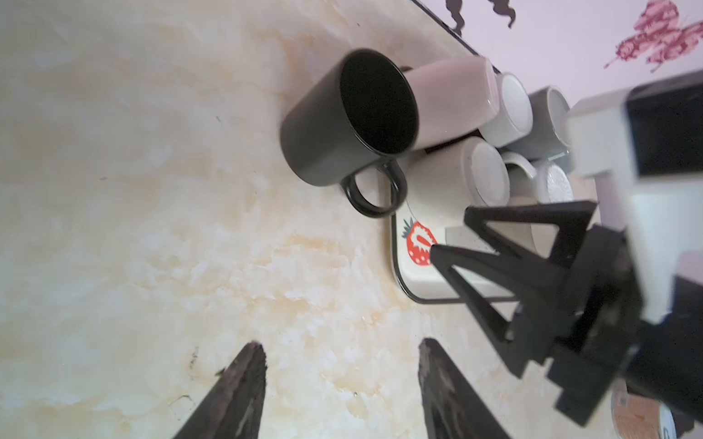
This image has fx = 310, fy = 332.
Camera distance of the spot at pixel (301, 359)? Looks like 26.3 cm.
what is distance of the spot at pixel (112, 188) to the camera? I'd estimate 19.7 cm.
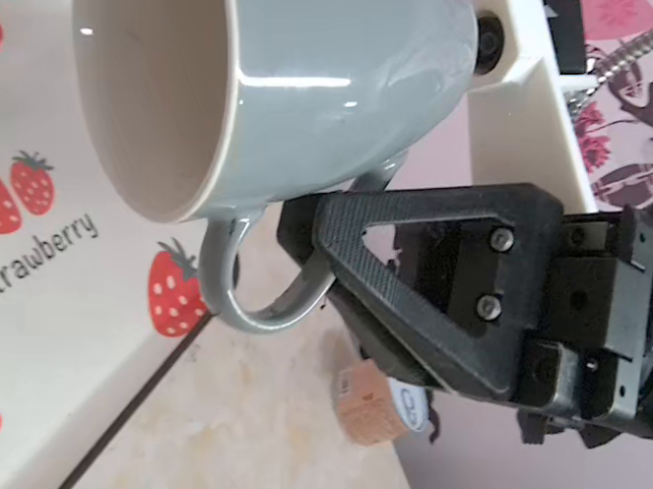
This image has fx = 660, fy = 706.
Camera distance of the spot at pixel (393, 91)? Looks like 17.4 cm.
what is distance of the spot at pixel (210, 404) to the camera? I'd estimate 48.3 cm.
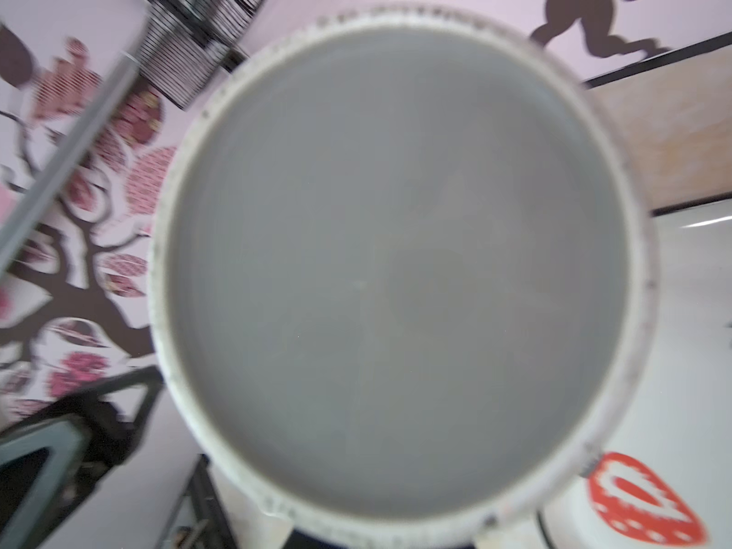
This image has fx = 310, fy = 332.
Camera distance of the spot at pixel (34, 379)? Looks like 53.8 cm.
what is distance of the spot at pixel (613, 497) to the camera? I'd estimate 21.9 cm.
